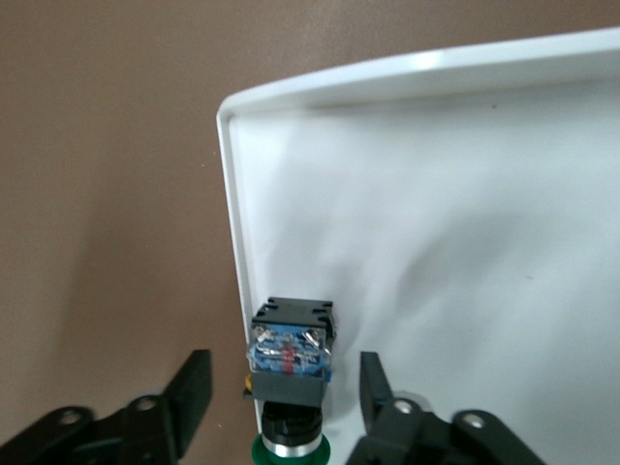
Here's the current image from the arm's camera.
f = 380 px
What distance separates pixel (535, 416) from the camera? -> 19.9 cm
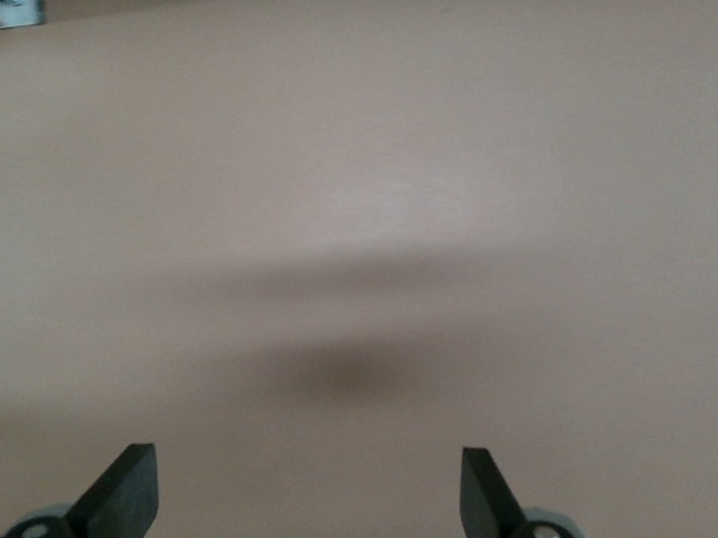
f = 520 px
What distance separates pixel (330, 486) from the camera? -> 42.1 cm
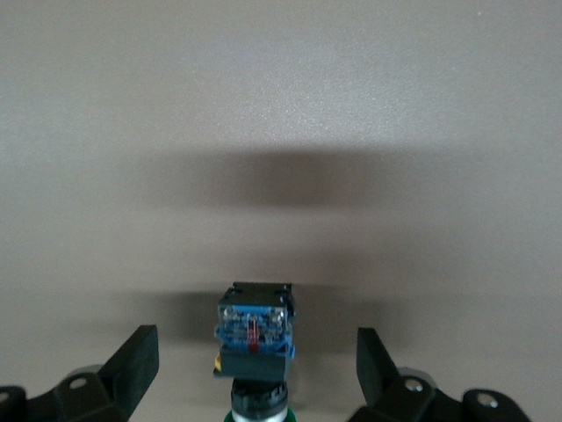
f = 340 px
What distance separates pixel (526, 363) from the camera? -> 17.4 cm
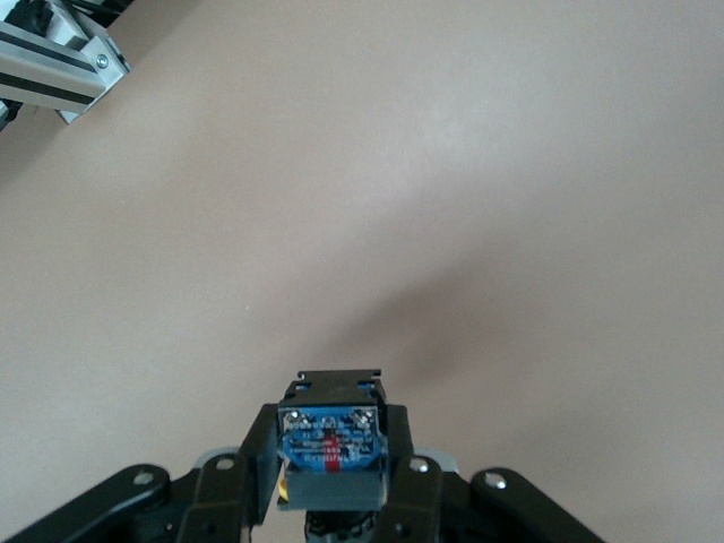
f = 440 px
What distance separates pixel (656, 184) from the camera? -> 34.4 cm
